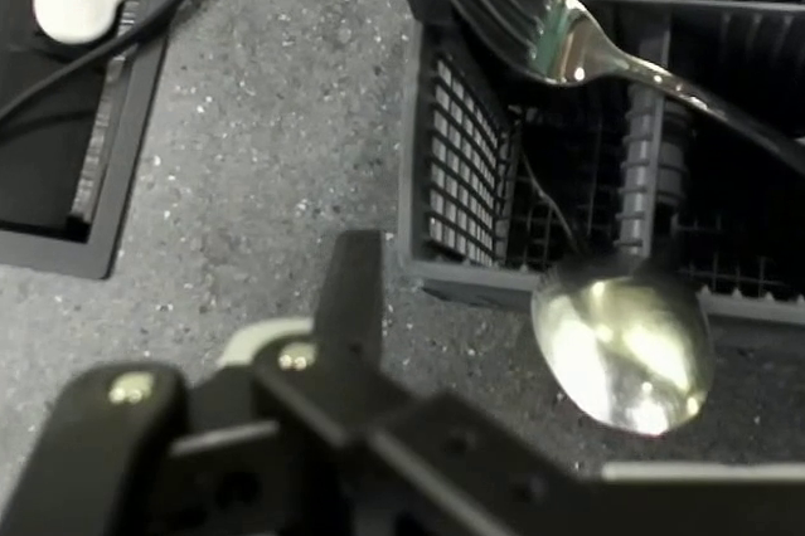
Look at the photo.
[request] I'm about to grab the spoon. How wide is it?
[reply] 38 mm.
[request] Estimate the camera's range to the spoon.
[reply] 195 mm.
[request] The table fork located at column 581, row 47 from the spoon located at column 629, row 352, distance?
[reply] 74 mm.
